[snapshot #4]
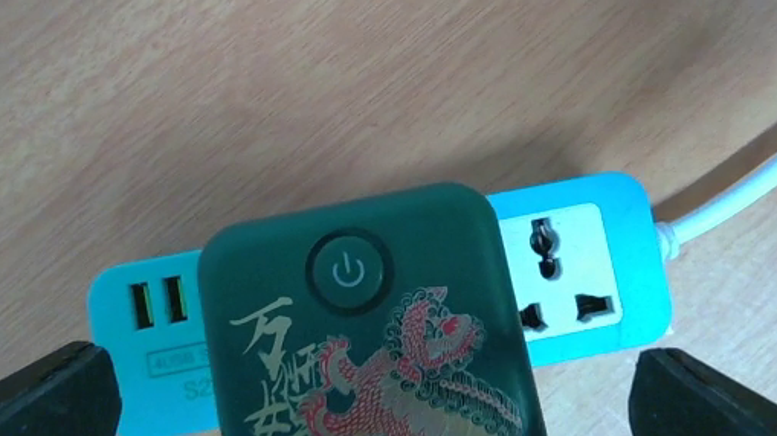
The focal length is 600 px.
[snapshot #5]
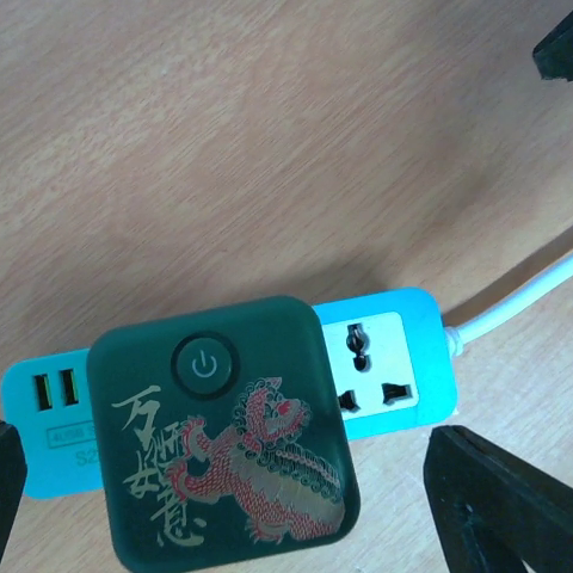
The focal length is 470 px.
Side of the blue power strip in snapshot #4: right.
